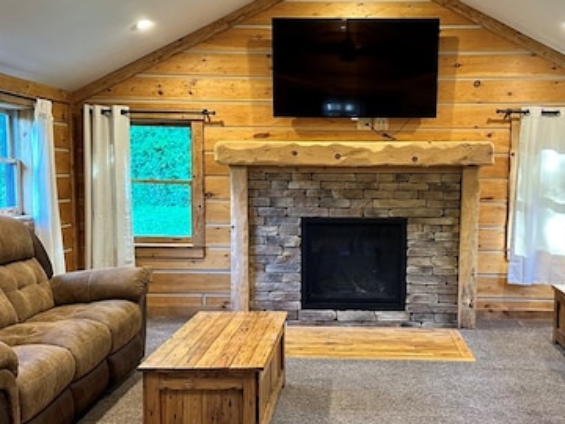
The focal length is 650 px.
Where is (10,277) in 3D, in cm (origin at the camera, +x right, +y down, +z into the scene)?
(-168, 41, 416)

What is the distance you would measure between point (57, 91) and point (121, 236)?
138cm

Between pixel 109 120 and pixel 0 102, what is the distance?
3.70ft

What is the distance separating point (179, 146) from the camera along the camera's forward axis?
6195 mm

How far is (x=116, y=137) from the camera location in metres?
6.00

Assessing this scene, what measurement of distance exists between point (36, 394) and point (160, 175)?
3.44 metres

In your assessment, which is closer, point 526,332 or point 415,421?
point 415,421

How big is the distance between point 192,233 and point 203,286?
520 mm

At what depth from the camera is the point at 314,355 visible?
4.80 meters

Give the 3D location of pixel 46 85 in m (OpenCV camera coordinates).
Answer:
(-1.98, -1.06, 5.72)

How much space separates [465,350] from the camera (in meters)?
4.85

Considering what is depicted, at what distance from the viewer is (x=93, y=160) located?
599cm

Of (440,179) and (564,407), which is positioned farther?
(440,179)

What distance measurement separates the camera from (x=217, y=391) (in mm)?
3003

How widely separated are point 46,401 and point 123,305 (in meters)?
1.23

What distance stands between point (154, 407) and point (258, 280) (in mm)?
2939

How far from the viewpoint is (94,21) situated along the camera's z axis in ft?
15.9

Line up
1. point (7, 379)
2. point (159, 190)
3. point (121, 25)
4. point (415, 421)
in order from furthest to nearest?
point (159, 190)
point (121, 25)
point (415, 421)
point (7, 379)

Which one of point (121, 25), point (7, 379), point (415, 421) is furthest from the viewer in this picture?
point (121, 25)

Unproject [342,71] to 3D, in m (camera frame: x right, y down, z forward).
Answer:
(0.54, -1.24, 5.76)

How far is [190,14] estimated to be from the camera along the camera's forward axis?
219 inches

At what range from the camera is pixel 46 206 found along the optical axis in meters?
5.28

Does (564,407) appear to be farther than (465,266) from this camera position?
No
